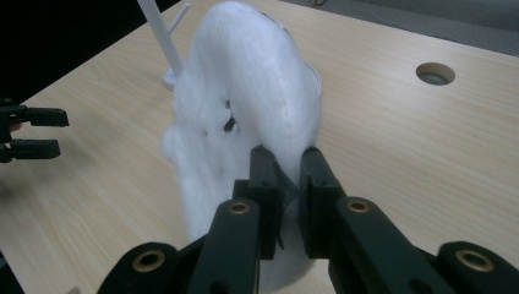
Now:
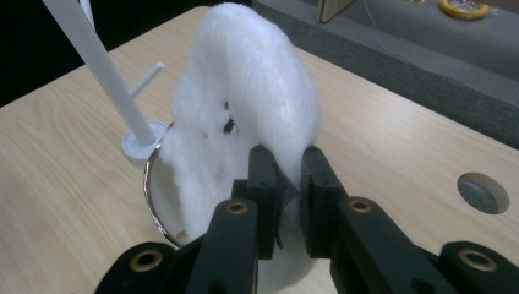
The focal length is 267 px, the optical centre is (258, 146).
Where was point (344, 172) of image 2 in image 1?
[328, 75]
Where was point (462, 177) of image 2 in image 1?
[419, 67]
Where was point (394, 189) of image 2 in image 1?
[367, 80]
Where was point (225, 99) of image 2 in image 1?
moved
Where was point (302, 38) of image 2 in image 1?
hidden
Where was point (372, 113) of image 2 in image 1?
[349, 36]
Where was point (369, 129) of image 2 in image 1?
[346, 47]
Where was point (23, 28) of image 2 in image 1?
[76, 16]
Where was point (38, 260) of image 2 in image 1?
[118, 150]
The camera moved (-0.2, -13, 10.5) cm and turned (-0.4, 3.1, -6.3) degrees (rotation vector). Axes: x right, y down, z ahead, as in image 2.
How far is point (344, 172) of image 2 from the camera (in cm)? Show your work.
Same point in image 1: (328, 75)
Lens distortion: small
Corrected for the turn = (328, 75) rotated by (0.4, -3.1, 6.3) degrees = (320, 81)
Disparity in y = 81 - 172 = -91 px
Pixels from centre = 81 - 146 = -65 px
Depth = (focal length * move down - pixels from centre * move ahead) / disparity = (267 * (-13) - (-65) * 10.5) / (-91) = (-3471 - (-682.5)) / (-91) = -2788.5 / (-91) = 30.6 cm
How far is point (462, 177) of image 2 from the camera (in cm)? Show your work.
Same point in image 1: (419, 67)
Lens distortion: small
Corrected for the turn = (419, 67) rotated by (0.4, -3.1, 6.3) degrees = (408, 84)
Disparity in y = 84 - 177 = -93 px
Pixels from centre = 84 - 146 = -62 px
Depth = (focal length * move down - pixels from centre * move ahead) / disparity = (267 * (-13) - (-62) * 10.5) / (-93) = (-3471 - (-651)) / (-93) = -2820 / (-93) = 30.3 cm
